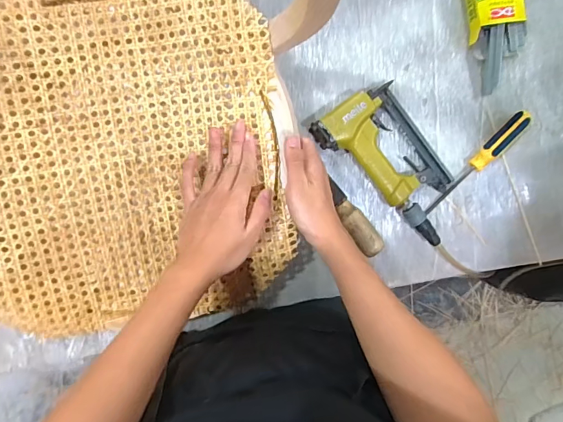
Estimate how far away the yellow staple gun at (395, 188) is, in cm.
61.2
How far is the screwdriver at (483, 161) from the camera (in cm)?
63.3
